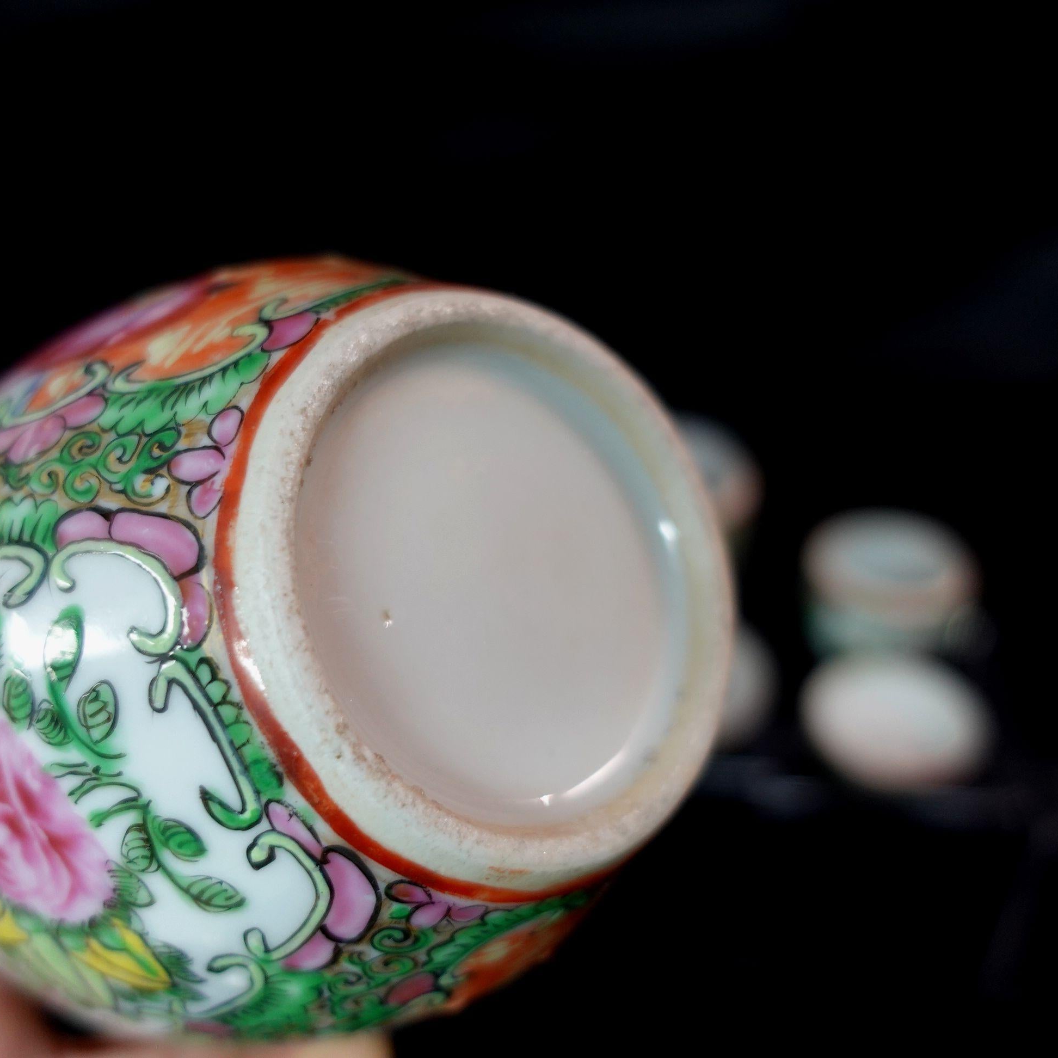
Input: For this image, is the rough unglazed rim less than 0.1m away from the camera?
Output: Nope.
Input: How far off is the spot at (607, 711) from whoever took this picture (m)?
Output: 0.158m.
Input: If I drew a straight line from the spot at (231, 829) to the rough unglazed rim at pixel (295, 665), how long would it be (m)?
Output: 0.016m.
